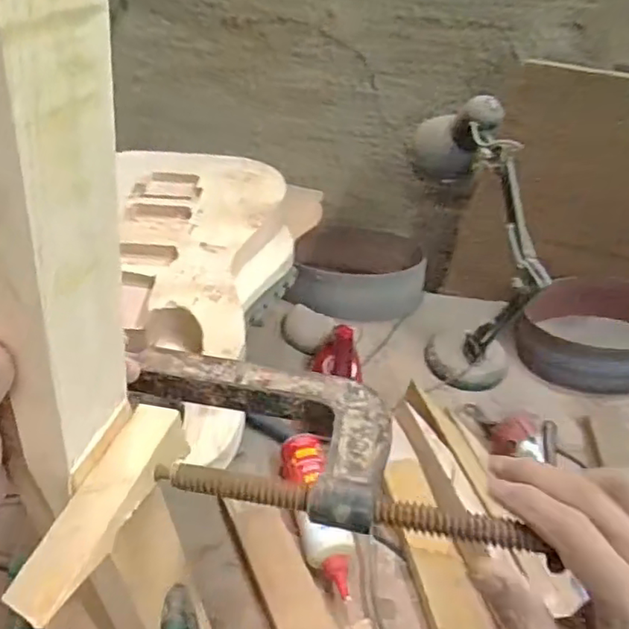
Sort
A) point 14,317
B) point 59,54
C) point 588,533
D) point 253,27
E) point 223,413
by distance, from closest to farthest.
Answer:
point 59,54
point 14,317
point 588,533
point 223,413
point 253,27

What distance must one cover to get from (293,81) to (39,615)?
0.96 metres

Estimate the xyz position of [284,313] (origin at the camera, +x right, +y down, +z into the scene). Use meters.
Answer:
(-0.057, -0.002, 1.130)

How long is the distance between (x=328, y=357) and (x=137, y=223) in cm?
37.5

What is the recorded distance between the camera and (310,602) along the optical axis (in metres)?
0.73

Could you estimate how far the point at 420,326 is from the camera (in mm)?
1099

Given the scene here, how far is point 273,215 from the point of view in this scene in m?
0.80

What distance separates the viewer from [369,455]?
0.35 m

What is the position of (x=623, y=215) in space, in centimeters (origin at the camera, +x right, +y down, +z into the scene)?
(54.9, -17.7, 106.2)

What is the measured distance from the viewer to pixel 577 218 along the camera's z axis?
1135 mm

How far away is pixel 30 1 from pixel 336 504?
0.26 meters

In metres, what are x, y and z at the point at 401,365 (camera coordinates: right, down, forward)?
(0.153, 0.090, 1.056)

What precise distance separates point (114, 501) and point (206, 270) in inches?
15.75

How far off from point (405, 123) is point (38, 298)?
0.95 m

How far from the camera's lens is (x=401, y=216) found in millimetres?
1169

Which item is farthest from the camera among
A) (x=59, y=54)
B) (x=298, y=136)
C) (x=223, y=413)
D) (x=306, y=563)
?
(x=298, y=136)

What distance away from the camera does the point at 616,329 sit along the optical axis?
1074 mm

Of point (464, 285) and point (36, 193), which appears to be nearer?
point (36, 193)

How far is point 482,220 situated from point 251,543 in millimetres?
697

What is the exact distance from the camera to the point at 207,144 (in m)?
1.10

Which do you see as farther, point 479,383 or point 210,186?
point 479,383

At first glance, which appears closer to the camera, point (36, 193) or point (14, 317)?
point (36, 193)

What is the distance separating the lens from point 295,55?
1.03 meters
